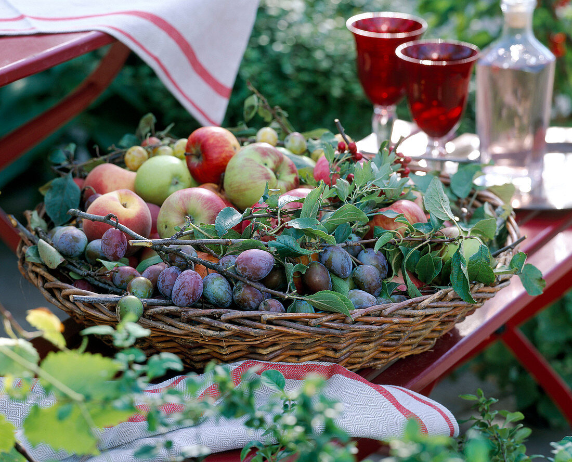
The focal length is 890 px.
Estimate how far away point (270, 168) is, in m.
0.972
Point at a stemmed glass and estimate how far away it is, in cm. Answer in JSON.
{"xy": [382, 61], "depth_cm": 117.1}
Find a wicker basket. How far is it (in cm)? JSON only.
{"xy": [285, 329], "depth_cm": 78.9}
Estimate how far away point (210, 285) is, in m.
0.805
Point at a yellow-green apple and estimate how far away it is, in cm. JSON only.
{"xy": [258, 173], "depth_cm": 95.9}
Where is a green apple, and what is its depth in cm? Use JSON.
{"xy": [161, 178], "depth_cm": 99.5}
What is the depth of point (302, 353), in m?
0.836
